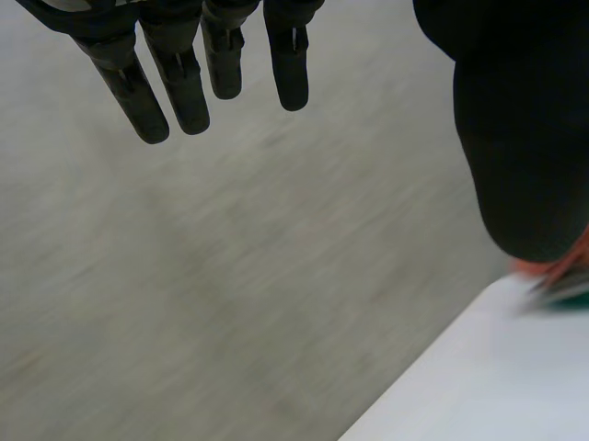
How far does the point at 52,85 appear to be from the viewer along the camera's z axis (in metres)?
0.644

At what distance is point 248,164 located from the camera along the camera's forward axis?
74.8cm

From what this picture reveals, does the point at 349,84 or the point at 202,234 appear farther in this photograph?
the point at 349,84

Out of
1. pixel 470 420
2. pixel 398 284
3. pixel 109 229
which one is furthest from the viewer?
pixel 398 284

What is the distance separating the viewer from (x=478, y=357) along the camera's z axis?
63.1 cm

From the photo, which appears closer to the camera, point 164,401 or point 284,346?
point 164,401

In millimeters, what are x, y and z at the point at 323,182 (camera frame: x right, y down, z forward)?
(62, -92, 806)

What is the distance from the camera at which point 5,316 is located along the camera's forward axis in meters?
0.529

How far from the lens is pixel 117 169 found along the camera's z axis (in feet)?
2.123

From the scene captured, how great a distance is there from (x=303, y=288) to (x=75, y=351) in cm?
39.7

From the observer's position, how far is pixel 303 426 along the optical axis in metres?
0.643

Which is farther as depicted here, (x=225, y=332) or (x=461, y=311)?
(x=461, y=311)

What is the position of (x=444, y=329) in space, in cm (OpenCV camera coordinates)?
(33.7, 24.0, 81.5)

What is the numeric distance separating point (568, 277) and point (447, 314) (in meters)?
0.293

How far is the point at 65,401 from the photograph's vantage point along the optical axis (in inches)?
20.75

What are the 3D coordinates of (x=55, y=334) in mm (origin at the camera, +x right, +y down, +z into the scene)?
(-365, 170, 545)

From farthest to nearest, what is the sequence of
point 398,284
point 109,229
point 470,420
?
point 398,284 > point 109,229 > point 470,420

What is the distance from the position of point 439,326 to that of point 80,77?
89.7 centimetres

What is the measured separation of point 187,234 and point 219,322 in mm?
169

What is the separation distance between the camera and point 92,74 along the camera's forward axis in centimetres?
67.6

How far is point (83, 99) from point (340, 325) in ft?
2.130

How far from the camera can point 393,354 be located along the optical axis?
2.464 ft

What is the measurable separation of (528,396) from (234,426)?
1.464 ft
